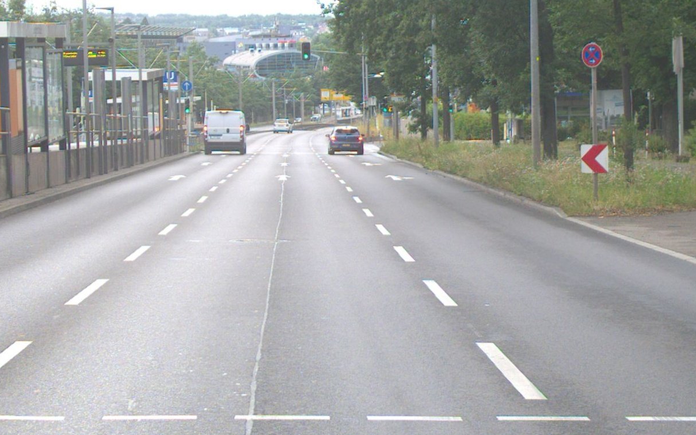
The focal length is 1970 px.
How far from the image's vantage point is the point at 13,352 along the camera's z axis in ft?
45.0

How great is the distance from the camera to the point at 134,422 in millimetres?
10449

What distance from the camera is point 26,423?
1036 cm

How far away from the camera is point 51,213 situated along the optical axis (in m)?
34.7

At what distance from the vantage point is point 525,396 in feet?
38.4

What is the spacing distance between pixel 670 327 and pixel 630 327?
0.31 meters

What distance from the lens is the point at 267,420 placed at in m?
10.5

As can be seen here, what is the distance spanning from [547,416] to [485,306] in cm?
651

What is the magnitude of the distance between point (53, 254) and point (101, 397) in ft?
41.8

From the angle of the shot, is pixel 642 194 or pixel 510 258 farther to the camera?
pixel 642 194

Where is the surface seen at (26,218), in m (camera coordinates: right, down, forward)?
(-5.33, 0.03, 32.67)

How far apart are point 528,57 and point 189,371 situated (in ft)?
114

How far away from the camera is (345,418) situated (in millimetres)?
10747

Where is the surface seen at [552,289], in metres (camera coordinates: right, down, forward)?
(2.03, 0.70, 19.63)

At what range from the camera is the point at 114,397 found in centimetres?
1159

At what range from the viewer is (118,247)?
25.4 meters

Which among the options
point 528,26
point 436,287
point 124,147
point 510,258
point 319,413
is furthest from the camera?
point 124,147

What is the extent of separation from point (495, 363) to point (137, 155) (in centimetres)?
4923

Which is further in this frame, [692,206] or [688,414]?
[692,206]

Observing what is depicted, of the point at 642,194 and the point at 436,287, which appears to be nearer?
the point at 436,287

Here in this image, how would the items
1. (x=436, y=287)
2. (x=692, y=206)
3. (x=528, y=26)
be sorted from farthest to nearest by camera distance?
(x=528, y=26) → (x=692, y=206) → (x=436, y=287)

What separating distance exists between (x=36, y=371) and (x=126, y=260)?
10657 mm

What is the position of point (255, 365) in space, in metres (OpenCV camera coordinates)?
(-0.61, 0.97, 12.97)
